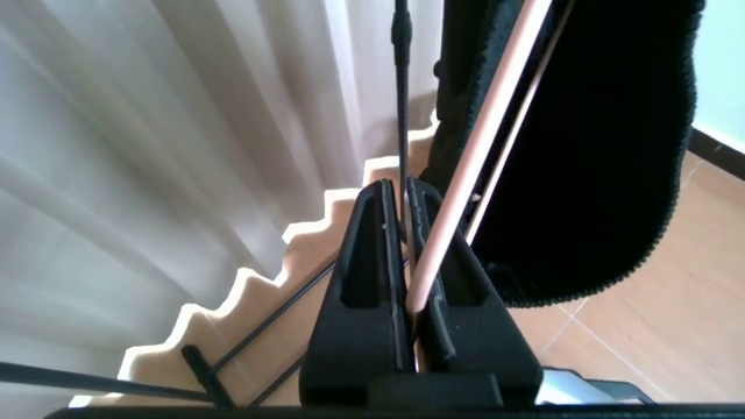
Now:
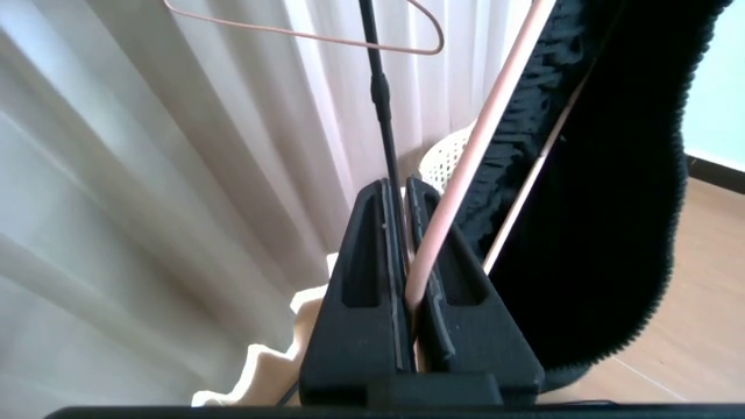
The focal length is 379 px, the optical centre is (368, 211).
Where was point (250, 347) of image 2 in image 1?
[240, 270]
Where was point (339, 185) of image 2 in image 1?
[346, 123]
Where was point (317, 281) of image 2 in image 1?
[312, 215]
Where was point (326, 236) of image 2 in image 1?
[326, 172]
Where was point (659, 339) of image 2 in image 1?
[632, 316]
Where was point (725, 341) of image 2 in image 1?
[693, 327]
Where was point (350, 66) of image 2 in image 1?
out of view
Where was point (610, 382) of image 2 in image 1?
[577, 349]
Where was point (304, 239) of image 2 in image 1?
[303, 173]
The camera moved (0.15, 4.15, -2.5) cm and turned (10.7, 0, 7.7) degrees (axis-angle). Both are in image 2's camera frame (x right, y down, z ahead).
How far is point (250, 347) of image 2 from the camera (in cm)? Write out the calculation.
Match in image 1: (240, 270)
Lens distortion: small
Corrected for the turn = (240, 270) rotated by (-10.7, 0, -7.7) degrees = (248, 363)
Disparity in y = 363 - 347 = 16 px
Pixels from centre = 363 - 211 = 152 px
Depth = (focal length * move down - pixels from centre * move ahead) / disparity = (379 * 4.15 - 152 * (-2.5)) / 16 = (1572.85 - (-380)) / 16 = 1952.85 / 16 = 122.1 cm
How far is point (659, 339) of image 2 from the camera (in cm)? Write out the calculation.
Match in image 1: (632, 316)
Lens distortion: small
Corrected for the turn = (632, 316) rotated by (-10.7, 0, -7.7) degrees = (666, 357)
Disparity in y = 357 - 339 = 18 px
Pixels from centre = 357 - 211 = 146 px
Depth = (focal length * move down - pixels from centre * move ahead) / disparity = (379 * 4.15 - 146 * (-2.5)) / 18 = (1572.85 - (-365)) / 18 = 1937.85 / 18 = 107.7 cm
